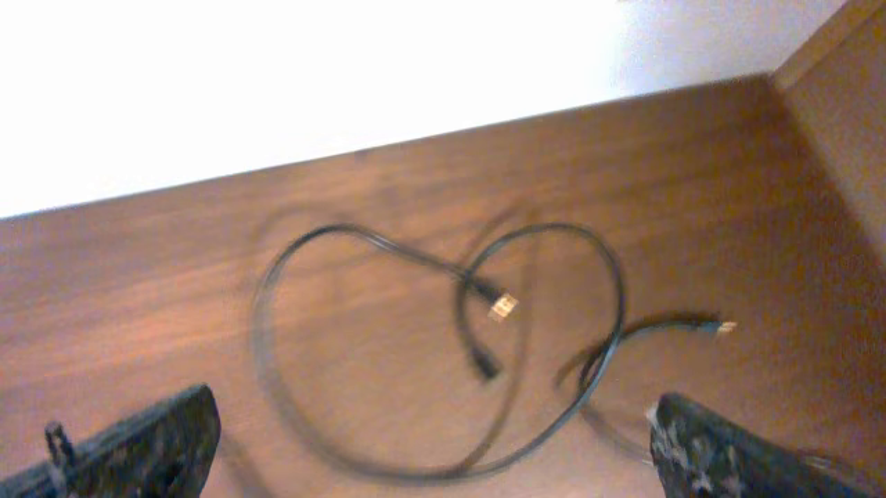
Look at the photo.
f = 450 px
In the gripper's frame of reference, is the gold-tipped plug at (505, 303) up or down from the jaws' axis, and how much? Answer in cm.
Down: 12.7 cm.
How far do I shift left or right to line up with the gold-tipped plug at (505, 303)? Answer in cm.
Right: 5.4 cm.
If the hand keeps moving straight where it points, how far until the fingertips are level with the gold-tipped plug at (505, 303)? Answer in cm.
25.2 cm.
